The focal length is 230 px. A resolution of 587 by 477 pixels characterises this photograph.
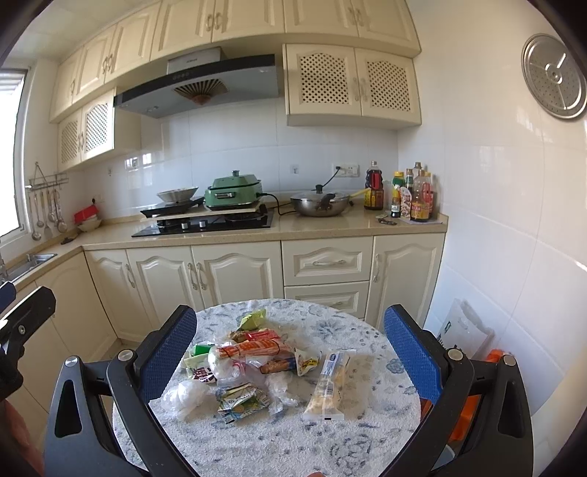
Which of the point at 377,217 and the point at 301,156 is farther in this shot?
the point at 301,156

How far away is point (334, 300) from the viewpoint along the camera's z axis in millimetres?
1033

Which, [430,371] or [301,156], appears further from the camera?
[301,156]

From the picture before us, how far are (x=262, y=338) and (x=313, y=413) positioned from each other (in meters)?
0.181

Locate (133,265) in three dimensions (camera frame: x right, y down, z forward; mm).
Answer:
(-804, 122, 978)

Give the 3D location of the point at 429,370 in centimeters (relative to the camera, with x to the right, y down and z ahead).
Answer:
(5.2, 4.7, 6.1)

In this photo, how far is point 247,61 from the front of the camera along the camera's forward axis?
76.0cm

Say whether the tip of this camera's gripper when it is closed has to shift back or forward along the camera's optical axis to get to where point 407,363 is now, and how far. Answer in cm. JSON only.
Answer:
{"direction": "back", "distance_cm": 5.0}

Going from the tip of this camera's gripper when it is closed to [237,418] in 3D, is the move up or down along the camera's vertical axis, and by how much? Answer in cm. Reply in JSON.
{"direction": "down", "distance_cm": 23.3}

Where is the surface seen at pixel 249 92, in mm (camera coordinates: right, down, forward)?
(-228, -876, 1113)

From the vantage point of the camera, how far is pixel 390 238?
93.6cm

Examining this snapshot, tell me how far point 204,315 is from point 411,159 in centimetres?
136.5

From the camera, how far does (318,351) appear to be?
41.0cm

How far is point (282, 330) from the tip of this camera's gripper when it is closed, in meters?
0.389

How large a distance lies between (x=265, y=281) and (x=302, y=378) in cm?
66.0

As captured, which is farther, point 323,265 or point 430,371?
point 323,265

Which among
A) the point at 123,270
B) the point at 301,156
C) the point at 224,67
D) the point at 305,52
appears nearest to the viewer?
the point at 224,67

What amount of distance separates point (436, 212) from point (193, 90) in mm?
1436

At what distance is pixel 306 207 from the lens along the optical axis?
43.36 inches

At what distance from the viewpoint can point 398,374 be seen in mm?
323

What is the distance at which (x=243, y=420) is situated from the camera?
0.870 ft

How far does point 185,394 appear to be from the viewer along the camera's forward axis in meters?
0.290

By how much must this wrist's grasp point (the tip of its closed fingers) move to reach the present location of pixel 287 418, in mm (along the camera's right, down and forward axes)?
(-3, 234, 140)

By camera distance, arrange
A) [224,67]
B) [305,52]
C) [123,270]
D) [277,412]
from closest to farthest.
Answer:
[277,412], [224,67], [305,52], [123,270]

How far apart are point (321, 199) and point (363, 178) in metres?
0.559

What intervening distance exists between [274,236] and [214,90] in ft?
2.939

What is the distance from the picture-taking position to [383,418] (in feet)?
0.802
